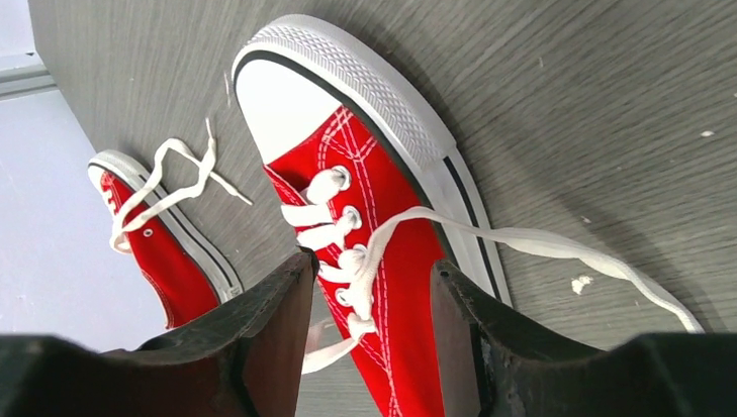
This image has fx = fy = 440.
As for the spot at pixel (x=331, y=218) and the spot at pixel (x=509, y=51), the farther away is the spot at pixel (x=331, y=218).
The depth of the spot at pixel (x=289, y=295) is 11.3 cm.
The camera is separated from the spot at pixel (x=5, y=323) by 56.7 cm.
Relative to the camera, the spot at pixel (x=467, y=179) sits at a depth of 17.2 cm.
Looking through the camera, the spot at pixel (x=650, y=90) is about 12.2 cm away.
Measured point to point, the spot at pixel (x=662, y=28) and the spot at pixel (x=650, y=90) are 1.6 cm apart.
From the viewpoint of this photo, the spot at pixel (x=662, y=28) is 11.5 cm away.
Going straight from the spot at pixel (x=467, y=179) to the spot at pixel (x=289, y=295) covers 9.0 cm.
